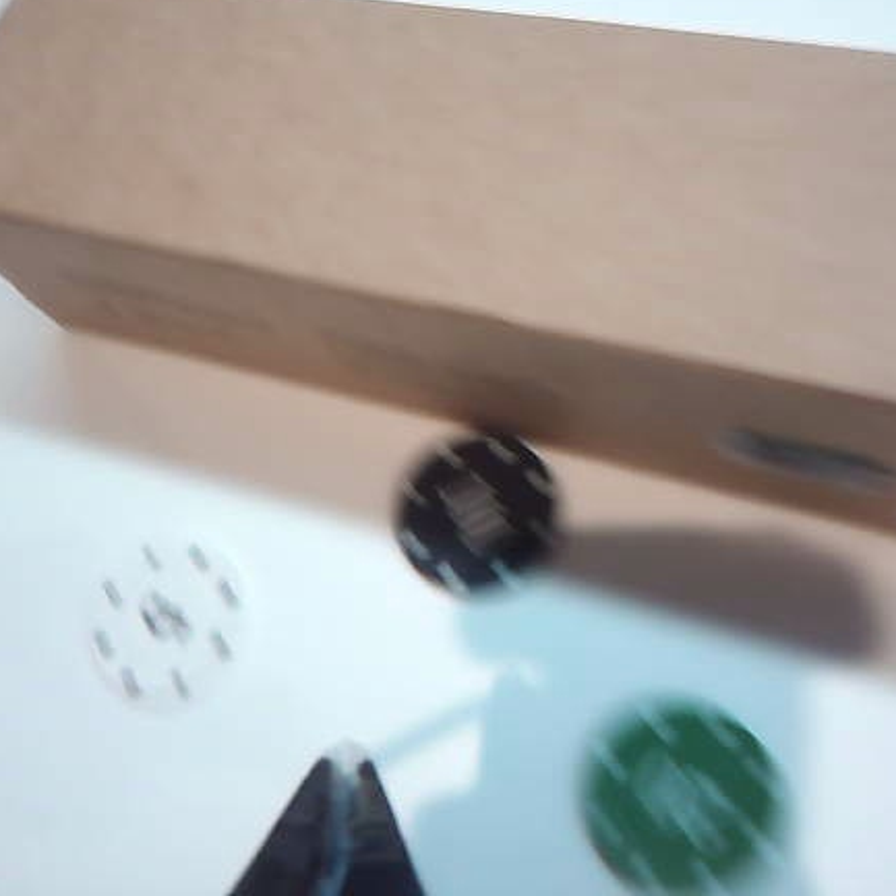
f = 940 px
Hey, can you tell me if the black chip near (x=476, y=503) is narrower than 0.6 inches?
A. No
B. Yes
Answer: A
Imagine someone sliding the rectangular box near (x=766, y=270) over to the black chip near (x=476, y=503). Right or left, in the image?
A. right
B. left
Answer: B
Is the green chip near (x=683, y=791) to the left or right of the black chip near (x=476, y=503) in the image?
A. right
B. left
Answer: A
In image coordinates, must the black chip near (x=476, y=503) move up or down to reach the rectangular box near (x=766, y=270)?
A. up
B. down
Answer: A
If the rectangular box near (x=766, y=270) is your reference, is the green chip near (x=683, y=791) up or down in this image?
A. down
B. up
Answer: A
Pick farther or closer: relative to the camera, which way must the black chip near (x=476, y=503) move to reach the rectangular box near (x=766, y=270)?
A. farther
B. closer
Answer: B
